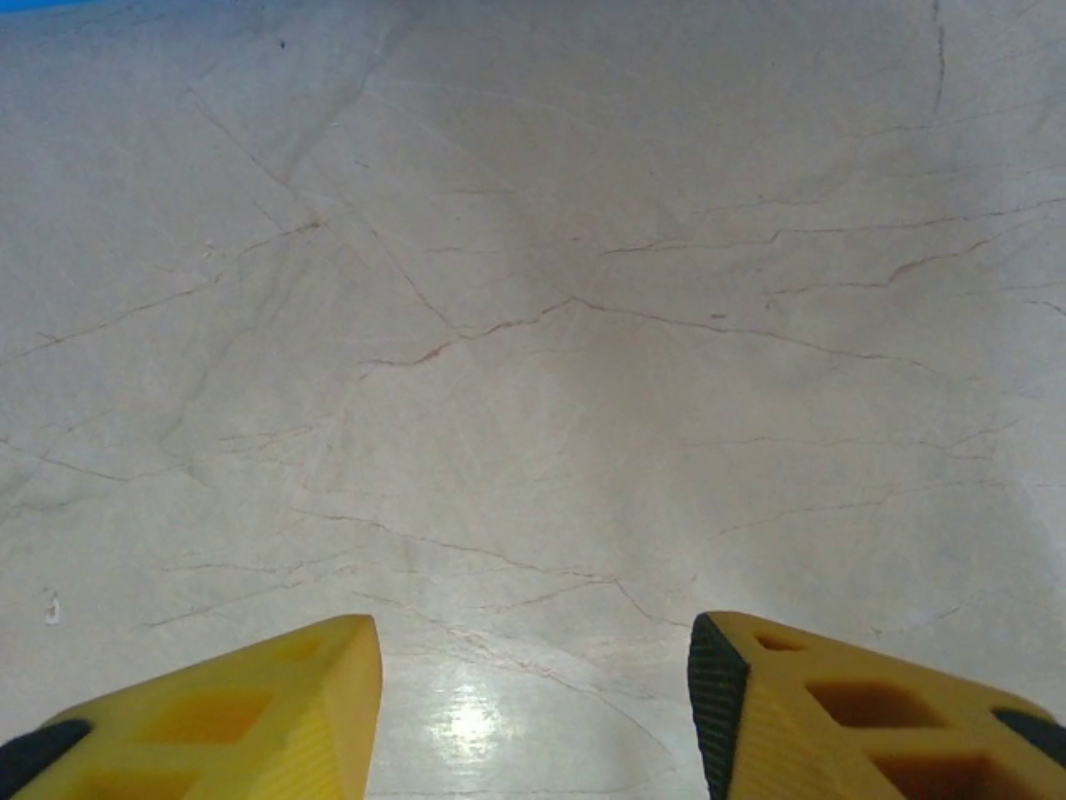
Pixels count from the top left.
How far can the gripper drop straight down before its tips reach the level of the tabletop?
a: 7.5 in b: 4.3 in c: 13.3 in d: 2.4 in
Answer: b: 4.3 in
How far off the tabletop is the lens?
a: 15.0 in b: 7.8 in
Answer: b: 7.8 in
